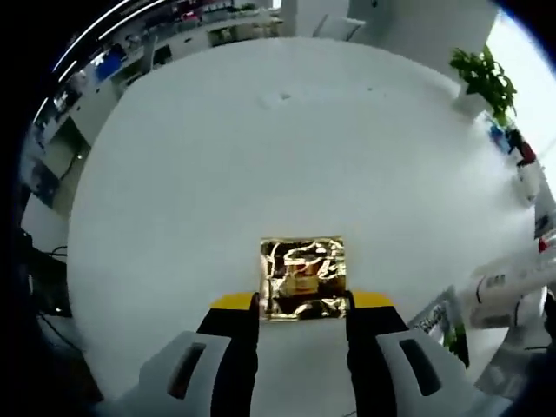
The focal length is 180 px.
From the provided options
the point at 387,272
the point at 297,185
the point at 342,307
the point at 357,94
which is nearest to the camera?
the point at 342,307

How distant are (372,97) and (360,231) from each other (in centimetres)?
29.8

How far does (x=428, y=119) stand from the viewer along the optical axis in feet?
1.005

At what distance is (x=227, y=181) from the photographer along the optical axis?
190 mm

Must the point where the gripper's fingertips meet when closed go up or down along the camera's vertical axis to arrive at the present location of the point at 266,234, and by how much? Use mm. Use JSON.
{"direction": "up", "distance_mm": 31}

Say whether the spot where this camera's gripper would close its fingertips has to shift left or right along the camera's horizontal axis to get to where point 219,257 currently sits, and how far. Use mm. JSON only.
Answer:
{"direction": "left", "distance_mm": 68}

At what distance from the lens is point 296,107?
0.255 meters

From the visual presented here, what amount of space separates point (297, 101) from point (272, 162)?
14.2cm

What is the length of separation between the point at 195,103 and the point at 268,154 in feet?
0.669

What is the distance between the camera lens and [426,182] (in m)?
0.217

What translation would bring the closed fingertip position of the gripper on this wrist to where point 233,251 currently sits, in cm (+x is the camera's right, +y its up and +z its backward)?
(-5.5, 1.6, -3.5)

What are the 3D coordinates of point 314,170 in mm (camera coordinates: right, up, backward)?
(21, 49, -204)

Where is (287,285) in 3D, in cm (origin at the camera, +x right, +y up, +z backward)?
(-0.7, -5.0, -12.3)

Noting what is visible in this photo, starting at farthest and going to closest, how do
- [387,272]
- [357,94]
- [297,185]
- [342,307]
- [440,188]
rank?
[357,94] → [440,188] → [297,185] → [387,272] → [342,307]

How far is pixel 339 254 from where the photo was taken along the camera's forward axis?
13.4 cm

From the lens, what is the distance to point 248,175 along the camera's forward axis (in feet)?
0.638

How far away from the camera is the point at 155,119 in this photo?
0.237 m

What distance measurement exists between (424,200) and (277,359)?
0.820 ft

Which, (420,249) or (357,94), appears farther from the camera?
(357,94)

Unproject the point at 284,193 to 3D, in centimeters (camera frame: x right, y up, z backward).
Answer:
(-1.2, 2.1, -18.8)

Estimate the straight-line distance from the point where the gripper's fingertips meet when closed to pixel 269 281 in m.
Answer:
0.017

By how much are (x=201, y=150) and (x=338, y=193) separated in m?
0.180

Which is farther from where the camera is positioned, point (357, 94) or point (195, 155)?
point (357, 94)

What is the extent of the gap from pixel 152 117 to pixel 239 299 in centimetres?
37.6

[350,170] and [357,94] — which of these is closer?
[350,170]

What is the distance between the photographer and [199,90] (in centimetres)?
27.6

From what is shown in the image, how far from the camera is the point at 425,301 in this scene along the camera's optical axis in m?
0.149
